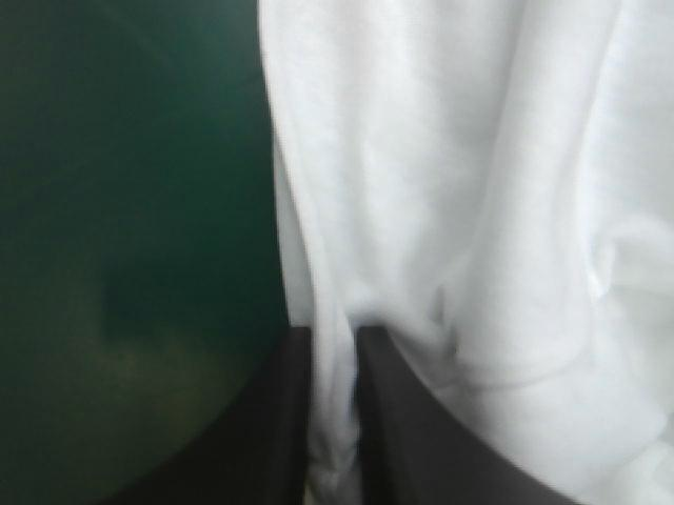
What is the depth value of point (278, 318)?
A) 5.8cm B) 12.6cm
B
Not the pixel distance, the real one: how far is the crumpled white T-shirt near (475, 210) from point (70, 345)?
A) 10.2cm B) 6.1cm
A
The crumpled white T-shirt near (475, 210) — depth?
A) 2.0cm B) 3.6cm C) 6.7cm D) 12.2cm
D
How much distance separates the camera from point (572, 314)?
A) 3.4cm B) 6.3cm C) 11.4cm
C
